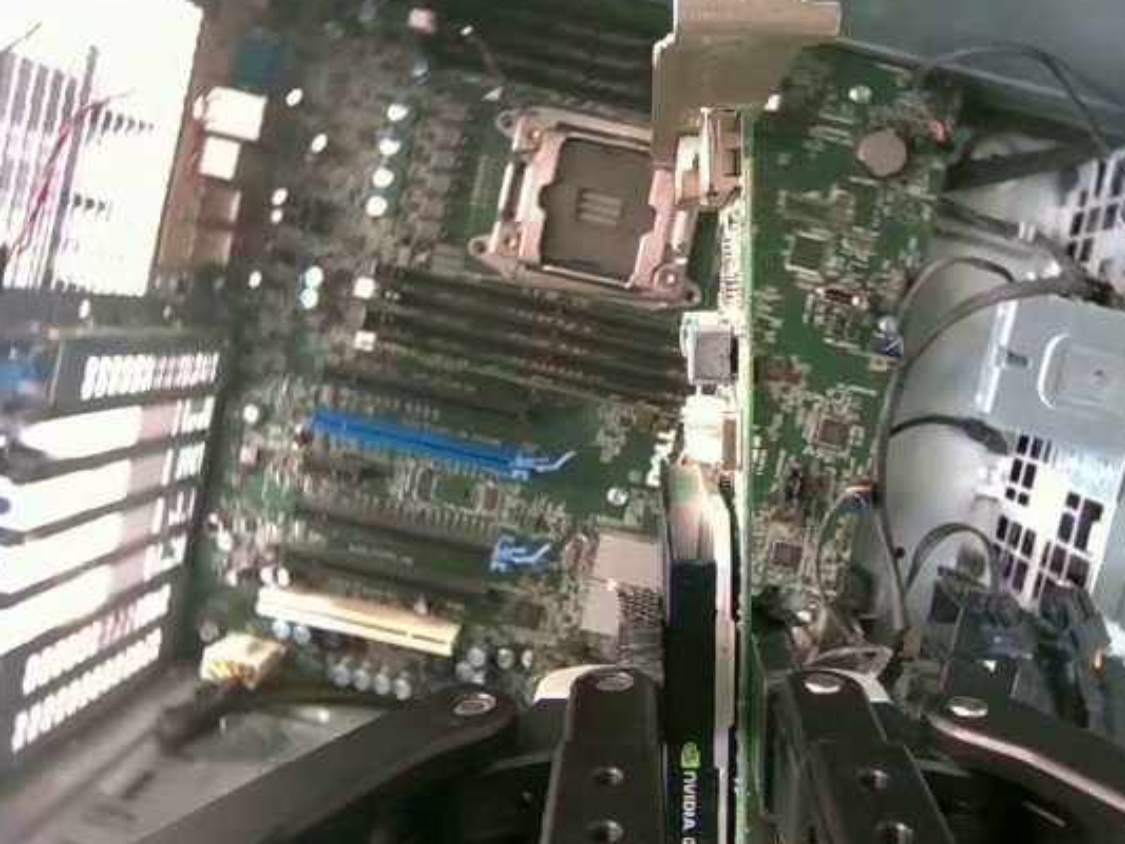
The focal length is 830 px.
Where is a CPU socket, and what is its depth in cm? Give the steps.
Position in the image: (589, 220)
Opposite edges: (502, 190), (696, 225)
Apparent size = sqrt((696 - 502)**2 + (225 - 190)**2) = 197 px
True size ~ 8.4 cm
Distance = focal length * true size / apparent size = 830 * 8.4 / 197 = 35.4 cm
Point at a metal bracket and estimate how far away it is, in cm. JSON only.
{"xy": [1081, 376], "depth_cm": 28.5}
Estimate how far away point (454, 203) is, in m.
0.359
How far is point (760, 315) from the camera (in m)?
0.363
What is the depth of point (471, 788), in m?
0.092
